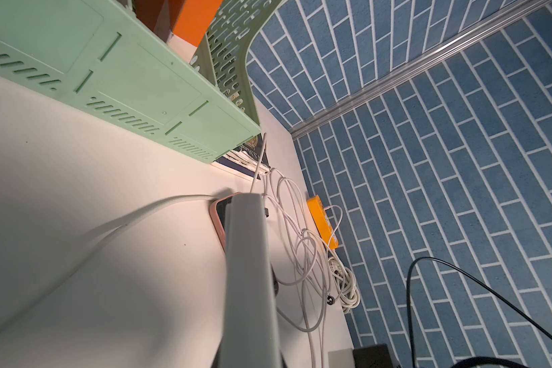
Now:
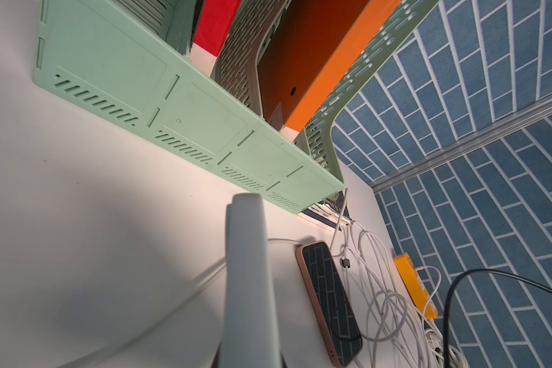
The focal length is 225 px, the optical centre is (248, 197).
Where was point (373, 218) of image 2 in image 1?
[291, 165]
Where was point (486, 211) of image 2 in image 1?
[378, 154]
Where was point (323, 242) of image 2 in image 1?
[240, 193]
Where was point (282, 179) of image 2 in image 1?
[184, 119]
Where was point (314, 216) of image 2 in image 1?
[232, 165]
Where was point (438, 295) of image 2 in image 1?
[339, 229]
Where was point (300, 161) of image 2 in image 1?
[203, 94]
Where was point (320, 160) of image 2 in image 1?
[234, 97]
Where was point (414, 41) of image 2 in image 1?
out of view
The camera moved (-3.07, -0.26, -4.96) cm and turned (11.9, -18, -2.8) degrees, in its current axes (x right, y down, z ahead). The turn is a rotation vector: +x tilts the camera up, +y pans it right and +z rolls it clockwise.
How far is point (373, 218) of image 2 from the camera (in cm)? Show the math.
Same point in image 1: (291, 165)
Lens distortion: small
Without the rotation = (291, 165) rotated by (-11.9, 18, 2.8) degrees = (372, 216)
Parallax in y = 216 - 218 = -2 px, too small to triangulate
Depth: about 64.1 cm
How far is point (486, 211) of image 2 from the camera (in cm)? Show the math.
Same point in image 1: (378, 154)
Lens distortion: small
Without the rotation = (378, 154) rotated by (-11.9, 18, 2.8) degrees = (495, 206)
Parallax in x = 495 - 486 = 9 px, too small to triangulate
Depth: about 57.0 cm
